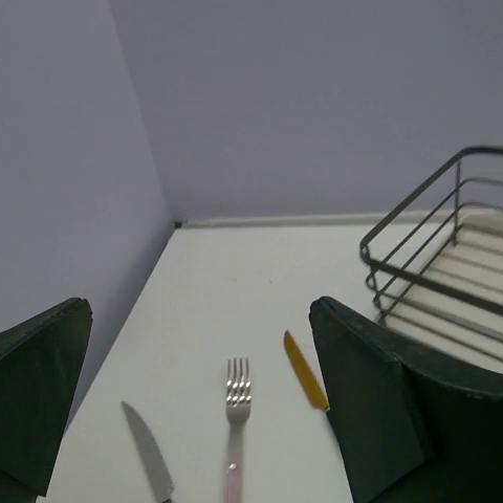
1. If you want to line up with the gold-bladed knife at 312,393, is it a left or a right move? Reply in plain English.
With the gripper as reference, the gold-bladed knife at 312,393 sits to the right.
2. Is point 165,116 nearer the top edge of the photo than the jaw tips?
Yes.
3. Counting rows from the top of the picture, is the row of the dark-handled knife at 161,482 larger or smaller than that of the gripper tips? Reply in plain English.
The row number is larger for the dark-handled knife at 161,482.
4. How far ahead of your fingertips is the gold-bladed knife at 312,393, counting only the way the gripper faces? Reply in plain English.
In the gripper's forward direction, the gap from the tips to the gold-bladed knife at 312,393 measures 6.5cm.
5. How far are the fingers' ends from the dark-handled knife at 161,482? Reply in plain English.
The distance from the fingertips to the dark-handled knife at 161,482 is 27.2cm.
